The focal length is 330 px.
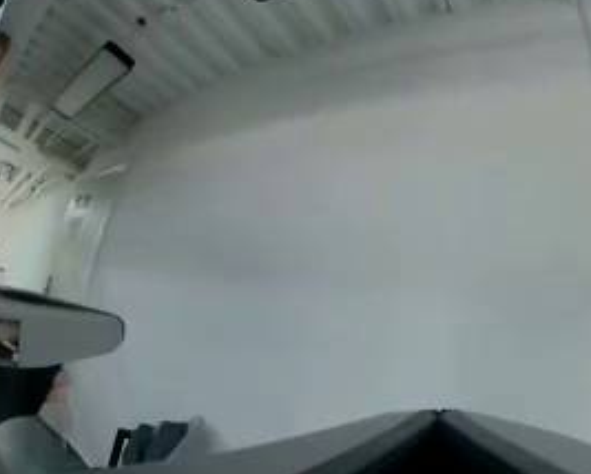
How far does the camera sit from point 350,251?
1052 millimetres

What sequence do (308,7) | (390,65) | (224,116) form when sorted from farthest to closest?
(224,116) → (308,7) → (390,65)

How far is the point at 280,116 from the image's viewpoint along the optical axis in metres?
1.588

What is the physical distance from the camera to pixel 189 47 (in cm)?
199.6

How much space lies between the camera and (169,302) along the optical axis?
5.328ft

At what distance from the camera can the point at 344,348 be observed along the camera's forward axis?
953mm

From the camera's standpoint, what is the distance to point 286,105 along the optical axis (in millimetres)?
1594

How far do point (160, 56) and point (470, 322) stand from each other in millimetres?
2358

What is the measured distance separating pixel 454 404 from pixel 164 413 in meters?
1.243

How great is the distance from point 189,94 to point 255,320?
1.896m

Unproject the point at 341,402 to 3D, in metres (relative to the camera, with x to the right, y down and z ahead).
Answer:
(0.106, 0.468, 0.902)

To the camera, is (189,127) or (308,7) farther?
(189,127)

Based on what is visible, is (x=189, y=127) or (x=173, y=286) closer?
(x=173, y=286)

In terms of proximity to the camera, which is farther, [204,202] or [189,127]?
[189,127]

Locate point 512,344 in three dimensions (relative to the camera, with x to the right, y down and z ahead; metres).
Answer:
(0.494, 0.265, 0.647)

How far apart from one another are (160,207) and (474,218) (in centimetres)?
173.6

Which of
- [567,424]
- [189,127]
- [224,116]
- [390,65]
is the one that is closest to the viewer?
[567,424]

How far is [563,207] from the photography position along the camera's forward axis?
2.166 feet

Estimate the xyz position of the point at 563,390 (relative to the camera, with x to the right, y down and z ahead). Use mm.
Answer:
(567, 362, 533)

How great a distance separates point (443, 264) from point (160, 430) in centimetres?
119.6

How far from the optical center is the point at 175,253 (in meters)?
1.721

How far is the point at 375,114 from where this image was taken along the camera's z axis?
1.209m

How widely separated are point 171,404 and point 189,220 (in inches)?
32.65
